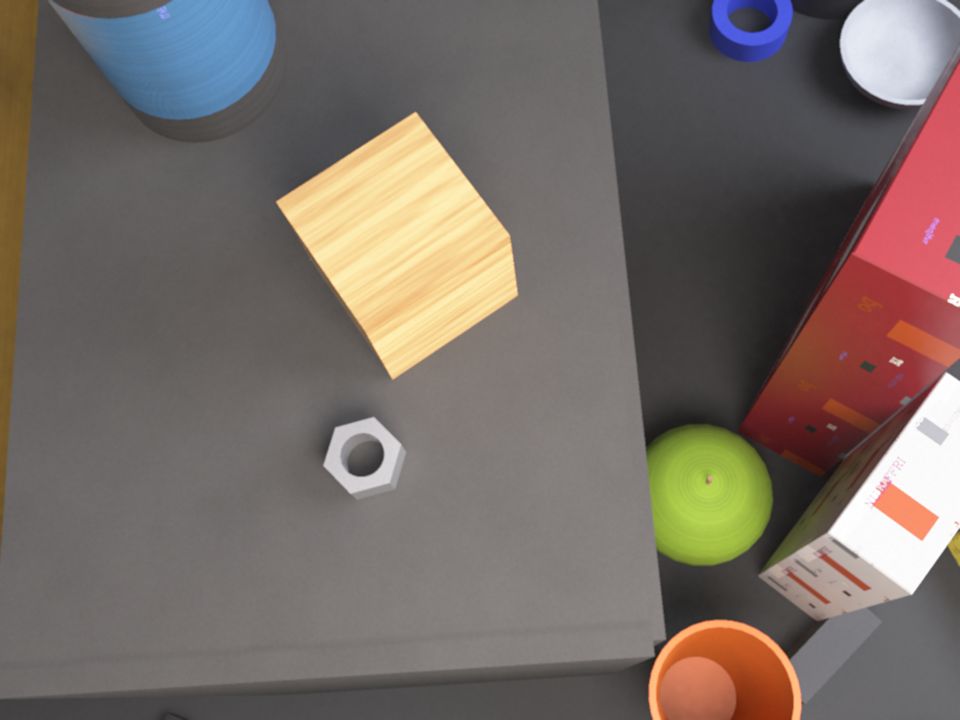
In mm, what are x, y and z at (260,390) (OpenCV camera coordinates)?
(-64, 9, 320)

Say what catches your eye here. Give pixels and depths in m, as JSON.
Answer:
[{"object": "nut", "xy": [352, 439], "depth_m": 0.306}]

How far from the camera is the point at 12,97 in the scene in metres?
0.512

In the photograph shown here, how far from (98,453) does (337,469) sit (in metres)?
0.074

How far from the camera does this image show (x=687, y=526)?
559 mm

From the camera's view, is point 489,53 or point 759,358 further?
point 759,358

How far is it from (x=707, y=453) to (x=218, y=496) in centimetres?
31.8

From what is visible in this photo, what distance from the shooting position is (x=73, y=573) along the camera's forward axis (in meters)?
0.309

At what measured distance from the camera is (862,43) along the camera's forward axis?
695mm

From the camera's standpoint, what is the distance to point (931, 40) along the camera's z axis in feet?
2.266

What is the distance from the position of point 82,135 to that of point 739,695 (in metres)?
0.433

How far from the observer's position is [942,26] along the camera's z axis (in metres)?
0.684

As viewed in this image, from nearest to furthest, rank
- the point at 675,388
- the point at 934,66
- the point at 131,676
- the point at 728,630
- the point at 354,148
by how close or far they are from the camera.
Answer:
the point at 131,676 < the point at 354,148 < the point at 728,630 < the point at 675,388 < the point at 934,66

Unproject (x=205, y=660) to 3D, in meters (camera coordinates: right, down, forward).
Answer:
(-0.075, 0.082, 0.299)

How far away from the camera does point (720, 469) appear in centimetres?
56.1

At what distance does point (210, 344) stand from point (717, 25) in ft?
1.576

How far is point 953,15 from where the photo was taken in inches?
26.58

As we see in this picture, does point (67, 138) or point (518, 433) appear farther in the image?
point (67, 138)
